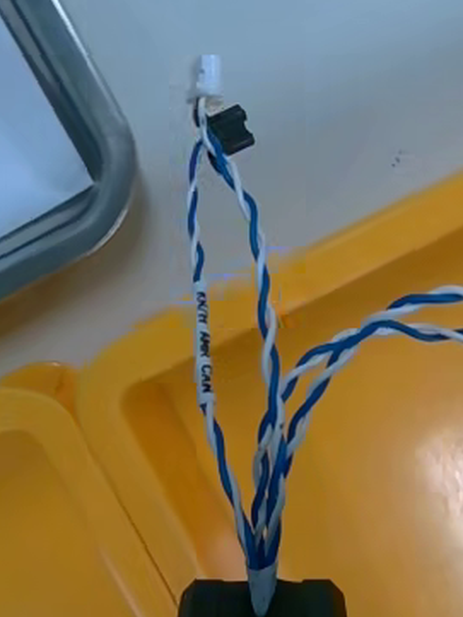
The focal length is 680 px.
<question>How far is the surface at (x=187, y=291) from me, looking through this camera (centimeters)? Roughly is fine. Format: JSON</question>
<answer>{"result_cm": 30}</answer>
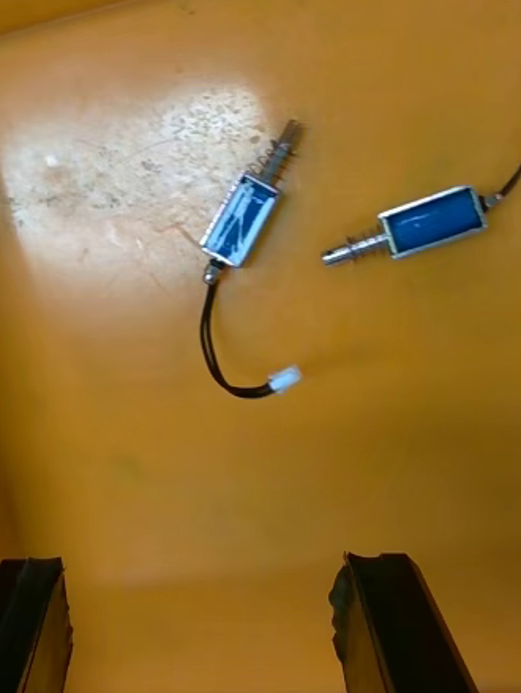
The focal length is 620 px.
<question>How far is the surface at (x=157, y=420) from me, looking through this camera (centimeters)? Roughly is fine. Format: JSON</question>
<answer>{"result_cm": 24}</answer>
